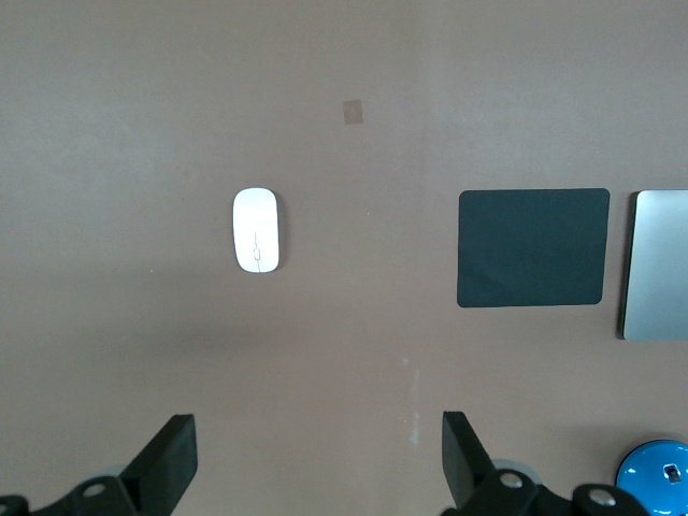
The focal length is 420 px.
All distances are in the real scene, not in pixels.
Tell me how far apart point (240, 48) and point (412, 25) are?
21.9 cm

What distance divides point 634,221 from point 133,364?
0.732m

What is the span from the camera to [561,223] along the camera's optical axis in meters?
0.570

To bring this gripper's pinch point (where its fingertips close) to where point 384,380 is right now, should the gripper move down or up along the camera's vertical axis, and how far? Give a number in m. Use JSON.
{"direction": "down", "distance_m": 0.109}

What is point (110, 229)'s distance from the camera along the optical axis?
0.561 m

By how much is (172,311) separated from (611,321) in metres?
0.626

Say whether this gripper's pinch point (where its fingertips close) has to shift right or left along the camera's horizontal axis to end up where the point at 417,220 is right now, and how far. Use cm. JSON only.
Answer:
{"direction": "right", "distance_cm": 10.6}

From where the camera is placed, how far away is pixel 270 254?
56.8 cm

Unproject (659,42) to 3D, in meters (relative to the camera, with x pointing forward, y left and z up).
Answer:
(0.528, -0.398, 0.281)

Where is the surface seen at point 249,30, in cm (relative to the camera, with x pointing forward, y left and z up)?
(51.9, 12.2, 29.1)

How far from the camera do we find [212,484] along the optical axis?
63.2cm

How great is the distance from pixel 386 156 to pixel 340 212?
0.314 ft

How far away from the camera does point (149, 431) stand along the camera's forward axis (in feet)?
2.017

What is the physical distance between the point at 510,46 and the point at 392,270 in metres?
0.325

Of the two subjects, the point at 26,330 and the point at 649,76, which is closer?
the point at 649,76

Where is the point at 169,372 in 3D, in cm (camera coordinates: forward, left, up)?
(59.9, 25.7, -15.9)

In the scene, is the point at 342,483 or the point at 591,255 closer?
the point at 591,255

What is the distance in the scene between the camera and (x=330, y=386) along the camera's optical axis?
1.991 ft

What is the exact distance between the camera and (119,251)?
0.567 metres

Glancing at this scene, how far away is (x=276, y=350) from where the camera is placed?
0.596 metres

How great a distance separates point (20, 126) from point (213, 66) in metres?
0.263

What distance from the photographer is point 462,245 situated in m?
0.573

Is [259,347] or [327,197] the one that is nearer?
[327,197]

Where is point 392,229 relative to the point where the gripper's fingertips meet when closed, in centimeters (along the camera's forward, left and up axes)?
(40.3, -7.2, 10.7)

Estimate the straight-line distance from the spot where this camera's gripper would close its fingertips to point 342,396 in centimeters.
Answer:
46.5
